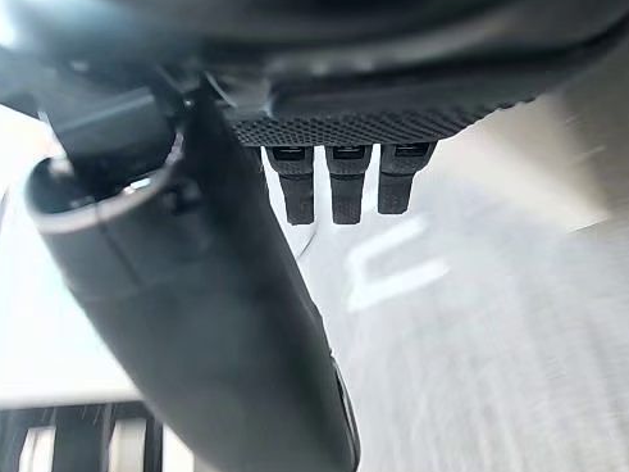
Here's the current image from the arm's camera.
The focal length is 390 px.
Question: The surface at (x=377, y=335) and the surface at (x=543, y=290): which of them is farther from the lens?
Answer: surface at (x=377, y=335)

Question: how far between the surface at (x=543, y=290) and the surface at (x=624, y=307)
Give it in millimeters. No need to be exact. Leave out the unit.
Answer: 121

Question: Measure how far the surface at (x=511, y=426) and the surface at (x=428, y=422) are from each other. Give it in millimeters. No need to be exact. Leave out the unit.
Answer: 184

